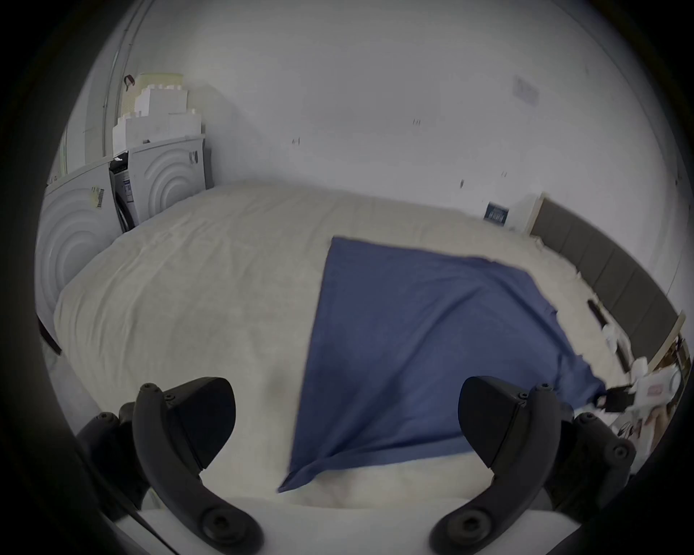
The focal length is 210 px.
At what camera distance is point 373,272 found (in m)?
0.425

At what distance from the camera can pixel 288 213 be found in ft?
2.152

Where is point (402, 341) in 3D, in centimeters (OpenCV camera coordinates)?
(8.4, 9.6, 29.6)

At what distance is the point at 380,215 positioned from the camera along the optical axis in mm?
748

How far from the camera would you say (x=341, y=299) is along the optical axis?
35.2 cm

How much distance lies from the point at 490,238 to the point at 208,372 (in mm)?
1037

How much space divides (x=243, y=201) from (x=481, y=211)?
1315 millimetres

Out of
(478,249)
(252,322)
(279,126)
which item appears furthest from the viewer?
(279,126)

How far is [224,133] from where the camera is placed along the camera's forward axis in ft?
3.053

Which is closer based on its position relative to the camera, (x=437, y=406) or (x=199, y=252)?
(x=437, y=406)

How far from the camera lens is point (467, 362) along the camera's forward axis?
27.0 cm

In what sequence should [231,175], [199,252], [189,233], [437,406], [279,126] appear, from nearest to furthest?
[437,406] → [199,252] → [189,233] → [279,126] → [231,175]

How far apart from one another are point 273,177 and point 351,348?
1.182m

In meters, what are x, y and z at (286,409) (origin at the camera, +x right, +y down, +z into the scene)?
(-0.071, 0.152, 0.199)

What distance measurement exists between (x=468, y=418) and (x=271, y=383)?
226 millimetres

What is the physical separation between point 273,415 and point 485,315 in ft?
1.343

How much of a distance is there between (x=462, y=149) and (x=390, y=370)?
47.35 inches

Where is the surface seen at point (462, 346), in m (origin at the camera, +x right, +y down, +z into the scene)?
(0.189, 0.113, 0.294)

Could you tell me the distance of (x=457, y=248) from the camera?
601mm

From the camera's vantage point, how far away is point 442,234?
2.213ft

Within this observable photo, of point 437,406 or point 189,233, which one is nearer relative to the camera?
point 437,406

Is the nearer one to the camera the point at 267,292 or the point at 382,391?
the point at 382,391

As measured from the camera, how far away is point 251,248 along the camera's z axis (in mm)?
447
